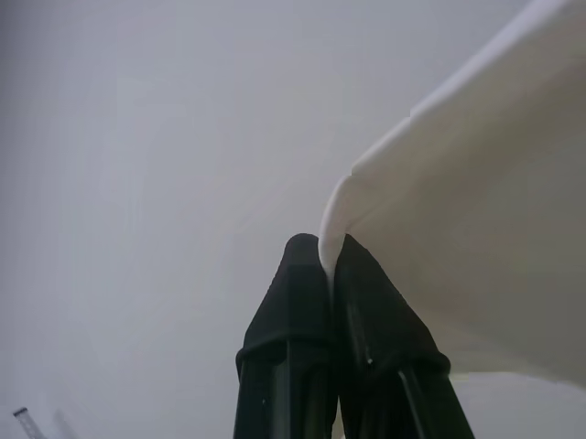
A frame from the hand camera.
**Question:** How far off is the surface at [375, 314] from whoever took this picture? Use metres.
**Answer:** 0.063

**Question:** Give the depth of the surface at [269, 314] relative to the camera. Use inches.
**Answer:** 2.5

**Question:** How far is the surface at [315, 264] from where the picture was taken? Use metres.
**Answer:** 0.074

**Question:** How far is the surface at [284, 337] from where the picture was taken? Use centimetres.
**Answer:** 5.9

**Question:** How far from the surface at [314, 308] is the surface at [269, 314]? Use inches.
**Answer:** 0.3

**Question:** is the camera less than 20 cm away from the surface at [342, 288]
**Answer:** yes

